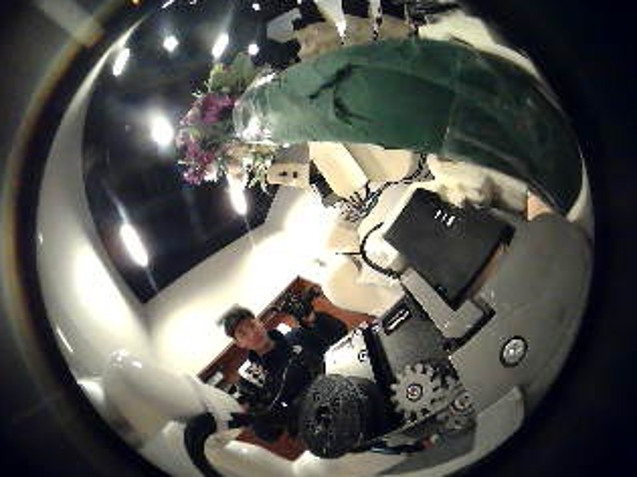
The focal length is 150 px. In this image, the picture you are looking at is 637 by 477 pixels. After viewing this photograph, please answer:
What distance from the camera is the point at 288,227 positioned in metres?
3.24

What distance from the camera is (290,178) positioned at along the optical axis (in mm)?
166

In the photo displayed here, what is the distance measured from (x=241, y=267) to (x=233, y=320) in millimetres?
2049

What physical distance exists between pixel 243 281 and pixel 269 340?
178.3 centimetres

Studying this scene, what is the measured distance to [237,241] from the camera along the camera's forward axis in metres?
3.12

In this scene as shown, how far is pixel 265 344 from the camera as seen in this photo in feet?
2.21

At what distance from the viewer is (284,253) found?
277.6 cm

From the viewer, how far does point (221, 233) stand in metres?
2.88

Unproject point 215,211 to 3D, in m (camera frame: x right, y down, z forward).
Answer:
(-1.983, -0.518, 2.594)

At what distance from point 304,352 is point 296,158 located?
2.899ft

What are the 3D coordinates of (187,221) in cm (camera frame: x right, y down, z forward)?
(-228.8, -28.7, 215.1)

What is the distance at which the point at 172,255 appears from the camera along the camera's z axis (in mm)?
2049

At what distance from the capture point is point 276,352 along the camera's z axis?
0.69 metres

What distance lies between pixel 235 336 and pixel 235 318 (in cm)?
9.7

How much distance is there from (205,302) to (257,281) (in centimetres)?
88.0

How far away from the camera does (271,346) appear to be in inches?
27.57

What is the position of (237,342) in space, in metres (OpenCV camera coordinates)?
(-0.406, 0.534, 0.634)
